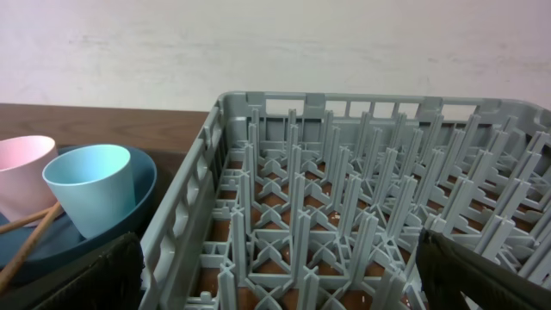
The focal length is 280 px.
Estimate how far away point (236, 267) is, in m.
0.252
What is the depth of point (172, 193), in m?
0.221
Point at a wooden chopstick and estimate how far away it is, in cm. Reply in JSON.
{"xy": [33, 237], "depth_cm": 23.9}
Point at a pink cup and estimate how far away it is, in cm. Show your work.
Pixel: (27, 151)
Edge pixels: (28, 136), (28, 214)
Apparent size = 214 - 136 = 78 px
Actual size ≈ 8.7 cm
Distance from the camera = focal length × actual size / apparent size = 280 × 8.7 / 78 = 31.2 cm
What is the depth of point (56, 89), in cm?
61.2
